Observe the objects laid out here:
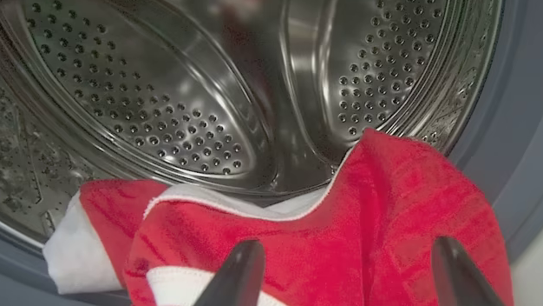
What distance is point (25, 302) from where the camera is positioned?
0.663 feet

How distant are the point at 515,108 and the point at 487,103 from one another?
1.8 cm

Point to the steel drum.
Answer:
(139, 77)

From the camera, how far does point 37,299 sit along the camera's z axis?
0.672 feet

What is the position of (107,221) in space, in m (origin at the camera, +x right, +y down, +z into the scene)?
(-0.083, 0.036, 0.231)

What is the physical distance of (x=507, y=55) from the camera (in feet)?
0.467

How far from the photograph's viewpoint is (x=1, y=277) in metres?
0.206

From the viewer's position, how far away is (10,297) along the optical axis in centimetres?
20.0

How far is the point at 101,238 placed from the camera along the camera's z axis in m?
0.225

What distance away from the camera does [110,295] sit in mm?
221

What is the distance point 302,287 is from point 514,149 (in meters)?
0.087

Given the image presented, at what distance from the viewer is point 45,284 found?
21.6 cm

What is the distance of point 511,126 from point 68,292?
21.2cm

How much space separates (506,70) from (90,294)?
21.3cm

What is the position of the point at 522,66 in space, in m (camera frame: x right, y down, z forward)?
(0.084, -0.030, 0.134)
